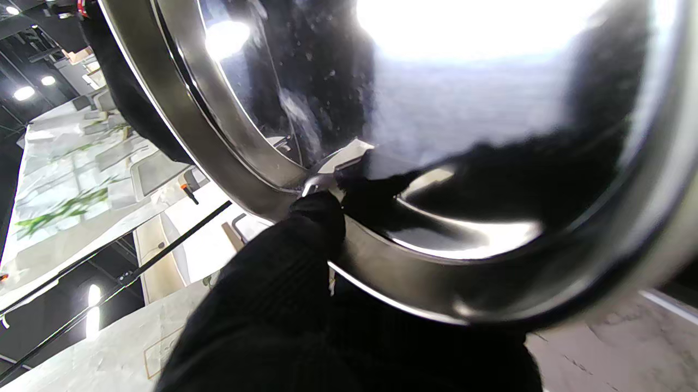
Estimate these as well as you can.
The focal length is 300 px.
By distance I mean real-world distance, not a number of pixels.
**Straight-line distance, the point at (x=23, y=90) to the point at (x=35, y=138)?**
about 10.5 ft

**I'd like to know the distance between the point at (x=73, y=143) and the point at (x=88, y=294).**
about 8.6 ft

**How far into the scene is the point at (x=120, y=256), counting from the camera?**
about 13.5 ft

